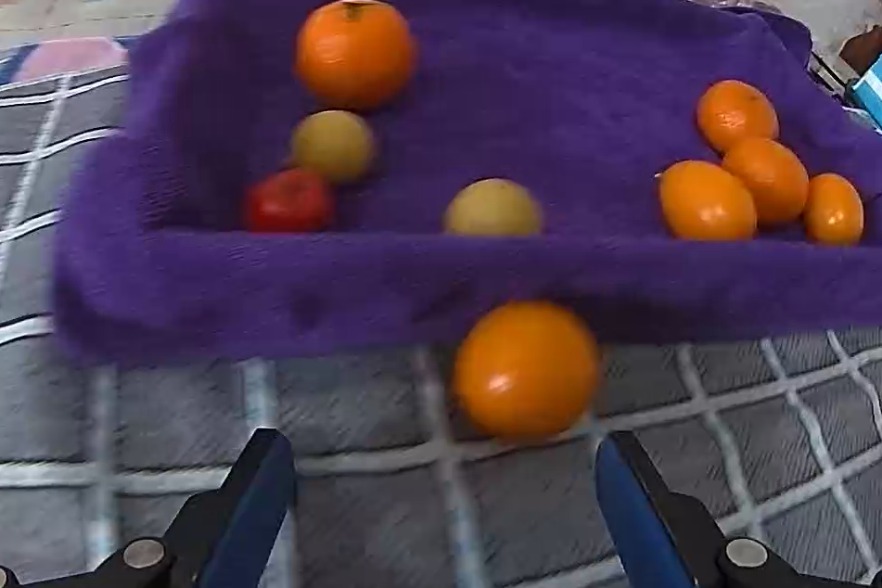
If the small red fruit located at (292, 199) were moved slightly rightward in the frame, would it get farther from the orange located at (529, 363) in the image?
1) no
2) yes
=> 1
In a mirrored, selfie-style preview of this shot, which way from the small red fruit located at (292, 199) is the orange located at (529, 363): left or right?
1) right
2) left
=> 2
